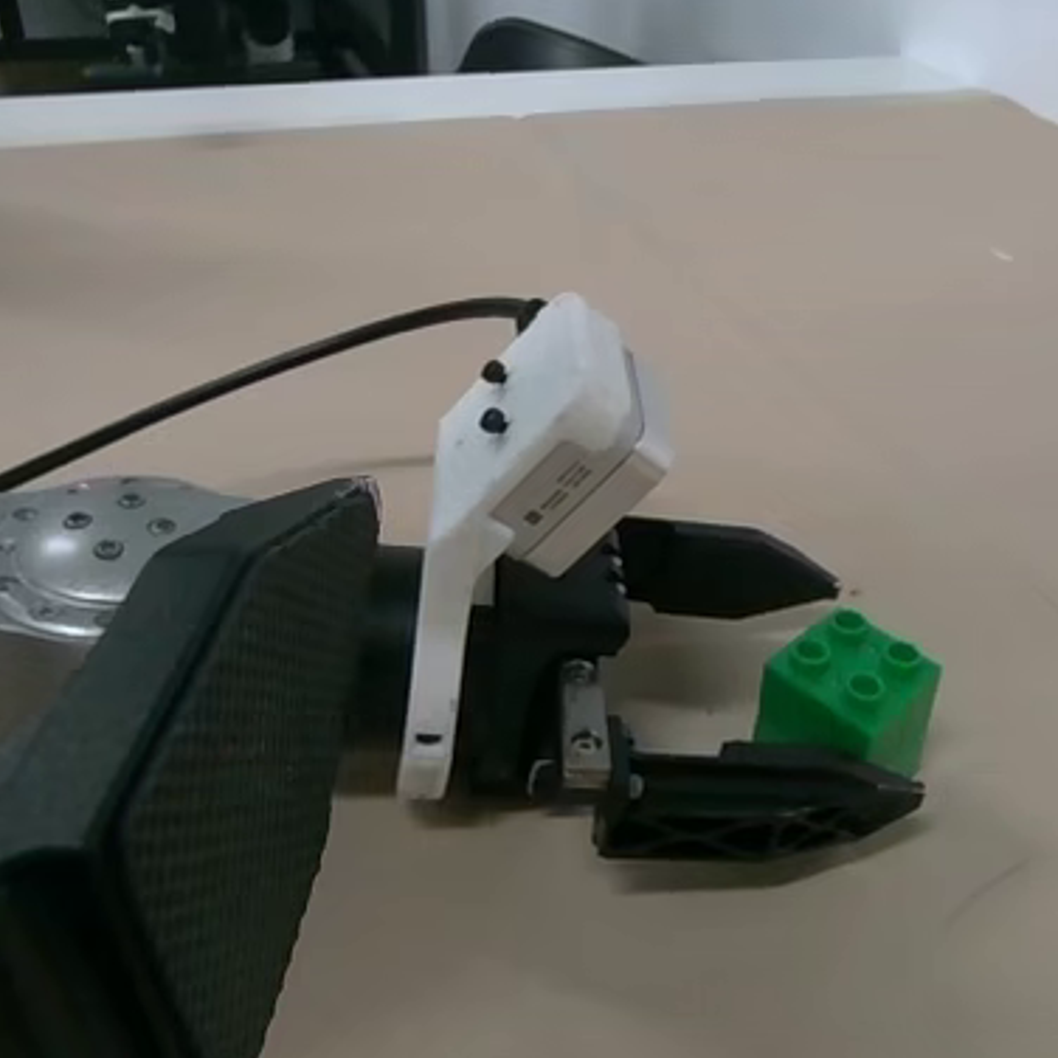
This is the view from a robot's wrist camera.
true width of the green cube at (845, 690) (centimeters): 4.0
